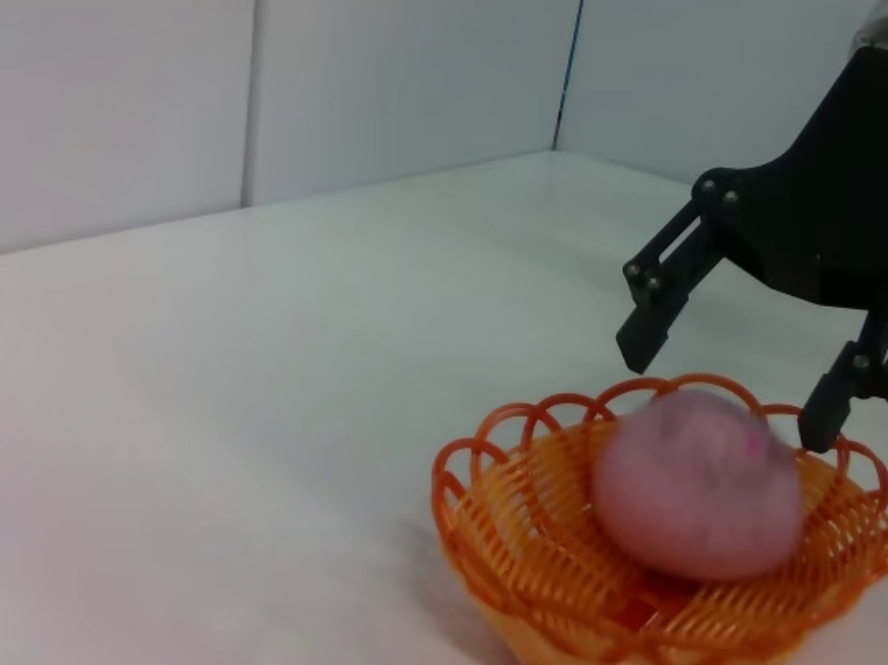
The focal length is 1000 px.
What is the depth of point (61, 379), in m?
0.357
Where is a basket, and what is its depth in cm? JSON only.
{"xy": [528, 552], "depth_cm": 28.6}
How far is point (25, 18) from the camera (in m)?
0.405
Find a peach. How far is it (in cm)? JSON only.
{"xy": [696, 484], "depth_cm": 27.8}
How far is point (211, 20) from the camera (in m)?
0.487
